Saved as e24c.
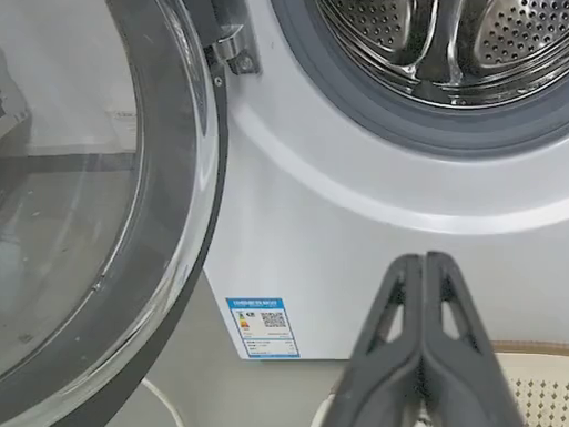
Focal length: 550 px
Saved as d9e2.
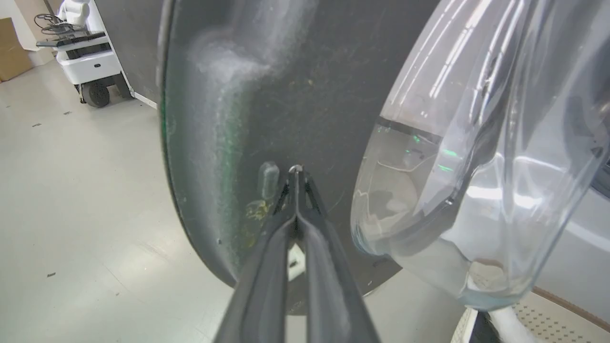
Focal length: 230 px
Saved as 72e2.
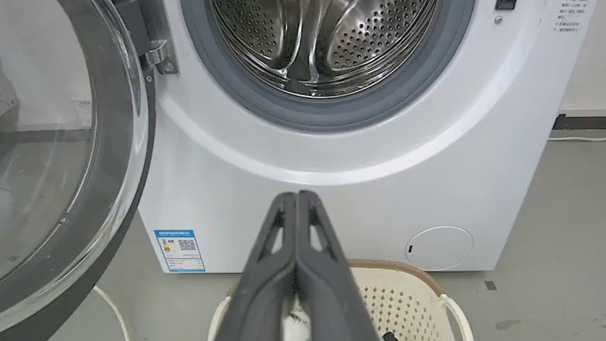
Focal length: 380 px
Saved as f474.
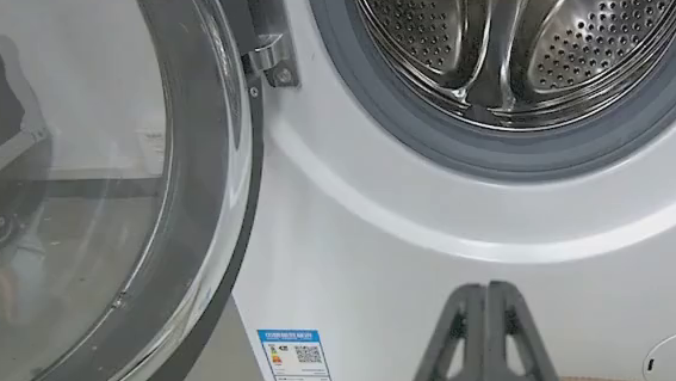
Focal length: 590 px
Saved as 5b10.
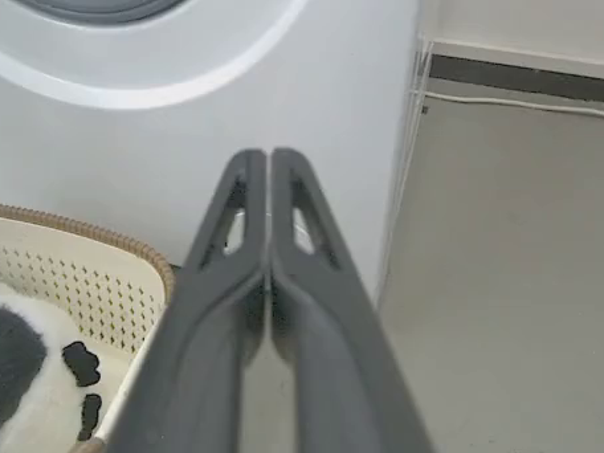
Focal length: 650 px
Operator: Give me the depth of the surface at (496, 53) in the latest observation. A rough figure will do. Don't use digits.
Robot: One hundred one centimetres.
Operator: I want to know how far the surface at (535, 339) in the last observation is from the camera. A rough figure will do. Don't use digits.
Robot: Seventy-two centimetres.
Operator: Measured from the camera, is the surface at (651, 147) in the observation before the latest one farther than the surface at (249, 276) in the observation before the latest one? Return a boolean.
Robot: False
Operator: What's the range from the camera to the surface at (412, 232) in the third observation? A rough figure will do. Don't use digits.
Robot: Sixty-one centimetres.
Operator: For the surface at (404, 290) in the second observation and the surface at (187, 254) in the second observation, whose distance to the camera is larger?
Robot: The surface at (187, 254) in the second observation.
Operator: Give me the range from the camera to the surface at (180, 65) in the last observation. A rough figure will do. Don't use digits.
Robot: Fifty-five centimetres.
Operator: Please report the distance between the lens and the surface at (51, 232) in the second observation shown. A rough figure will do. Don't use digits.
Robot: Seventy-five centimetres.
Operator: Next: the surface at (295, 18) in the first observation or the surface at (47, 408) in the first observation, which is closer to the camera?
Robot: The surface at (47, 408) in the first observation.
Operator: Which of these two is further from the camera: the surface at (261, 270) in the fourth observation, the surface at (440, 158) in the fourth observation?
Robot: The surface at (261, 270) in the fourth observation.
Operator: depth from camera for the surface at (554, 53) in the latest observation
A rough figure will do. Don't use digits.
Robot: Ninety-nine centimetres.
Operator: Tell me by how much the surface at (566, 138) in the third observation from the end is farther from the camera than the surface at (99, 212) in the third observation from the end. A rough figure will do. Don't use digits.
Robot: Seventy-two centimetres.
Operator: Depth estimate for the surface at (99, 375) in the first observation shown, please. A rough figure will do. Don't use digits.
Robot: Thirty-two centimetres.
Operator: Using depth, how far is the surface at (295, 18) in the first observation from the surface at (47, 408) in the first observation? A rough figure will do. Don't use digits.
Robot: Thirty-four centimetres.
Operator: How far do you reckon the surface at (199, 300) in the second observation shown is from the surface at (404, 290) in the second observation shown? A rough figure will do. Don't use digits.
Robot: Fifty centimetres.
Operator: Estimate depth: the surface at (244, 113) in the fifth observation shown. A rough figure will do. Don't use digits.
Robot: Fifty-five centimetres.
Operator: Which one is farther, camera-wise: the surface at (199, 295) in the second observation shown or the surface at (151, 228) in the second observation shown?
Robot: The surface at (151, 228) in the second observation shown.
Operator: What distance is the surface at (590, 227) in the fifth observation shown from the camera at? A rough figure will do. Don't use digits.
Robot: Eighty-four centimetres.
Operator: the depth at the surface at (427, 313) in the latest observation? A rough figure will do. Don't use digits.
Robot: Seventy-four centimetres.
